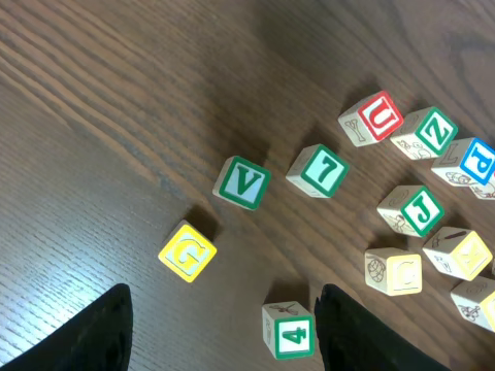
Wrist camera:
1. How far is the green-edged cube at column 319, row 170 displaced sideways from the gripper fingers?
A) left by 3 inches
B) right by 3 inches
B) right by 3 inches
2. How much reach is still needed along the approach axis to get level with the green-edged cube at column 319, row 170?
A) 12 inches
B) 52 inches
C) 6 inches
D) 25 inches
C) 6 inches
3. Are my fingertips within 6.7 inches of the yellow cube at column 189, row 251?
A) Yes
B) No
A) Yes
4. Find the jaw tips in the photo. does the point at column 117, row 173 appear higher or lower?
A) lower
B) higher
B) higher
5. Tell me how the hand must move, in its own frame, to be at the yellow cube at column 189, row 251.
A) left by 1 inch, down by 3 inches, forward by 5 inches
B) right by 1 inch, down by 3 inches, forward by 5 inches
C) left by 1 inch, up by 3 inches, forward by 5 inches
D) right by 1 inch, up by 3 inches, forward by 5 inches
A) left by 1 inch, down by 3 inches, forward by 5 inches
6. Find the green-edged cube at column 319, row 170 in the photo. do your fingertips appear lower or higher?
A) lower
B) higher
A) lower
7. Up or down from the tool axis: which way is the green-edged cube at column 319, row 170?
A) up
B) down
B) down
